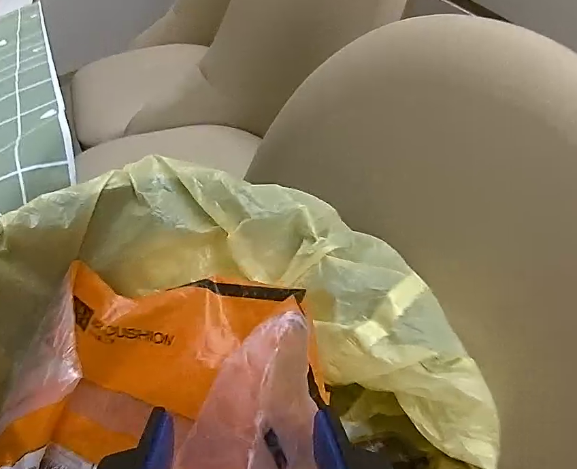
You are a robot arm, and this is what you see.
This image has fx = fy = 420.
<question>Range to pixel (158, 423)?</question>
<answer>around 9.1 cm</answer>
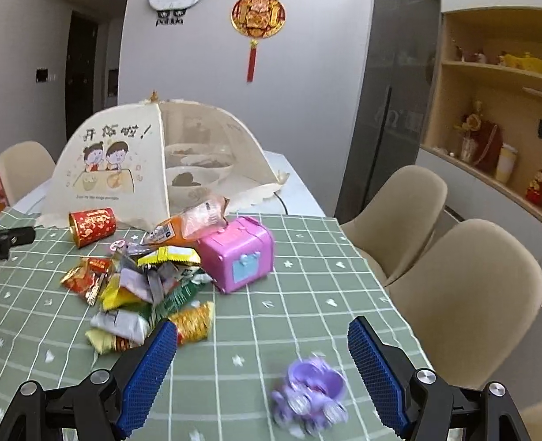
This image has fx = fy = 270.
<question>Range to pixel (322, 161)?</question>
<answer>around 211.3 cm</answer>
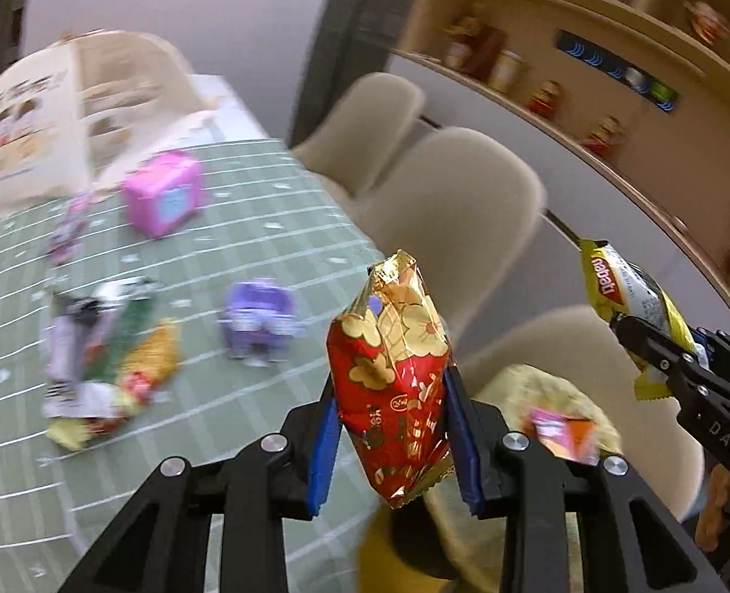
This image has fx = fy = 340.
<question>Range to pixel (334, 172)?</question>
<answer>around 118.4 cm</answer>
